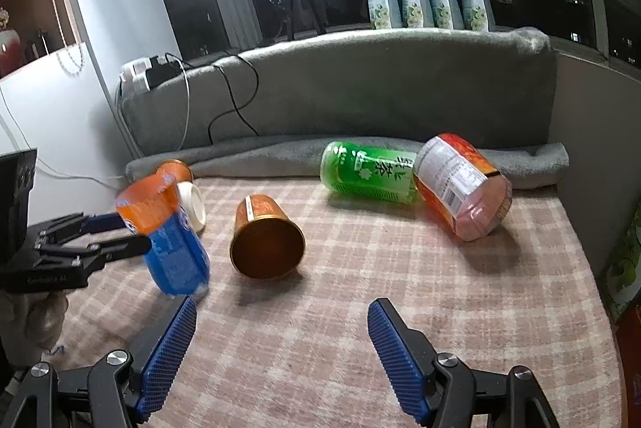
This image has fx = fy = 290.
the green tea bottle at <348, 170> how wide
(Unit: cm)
5.9 cm
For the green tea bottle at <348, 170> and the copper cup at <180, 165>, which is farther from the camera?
The copper cup
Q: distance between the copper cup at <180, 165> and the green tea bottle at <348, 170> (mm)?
284 mm
